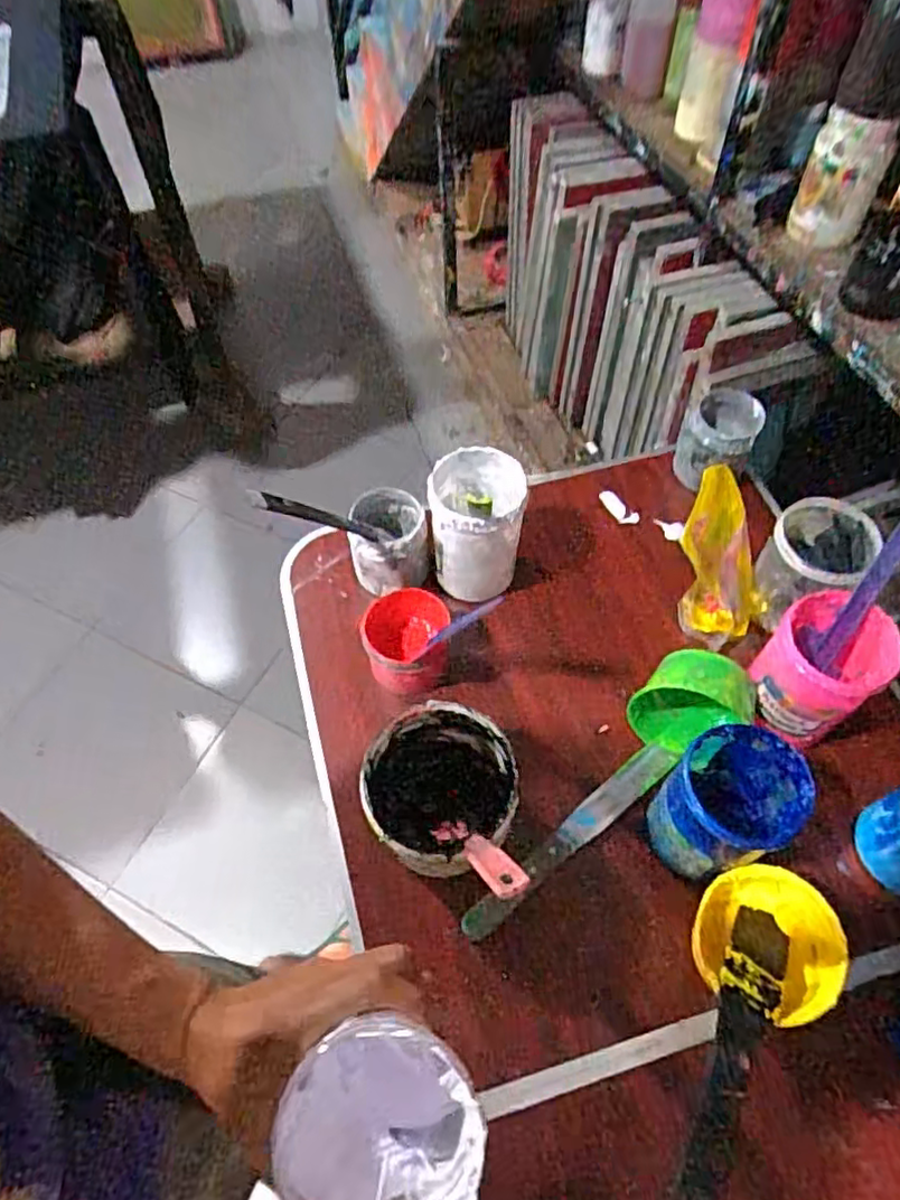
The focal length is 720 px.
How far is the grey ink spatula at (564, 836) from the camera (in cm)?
67.9
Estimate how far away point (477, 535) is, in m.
0.71
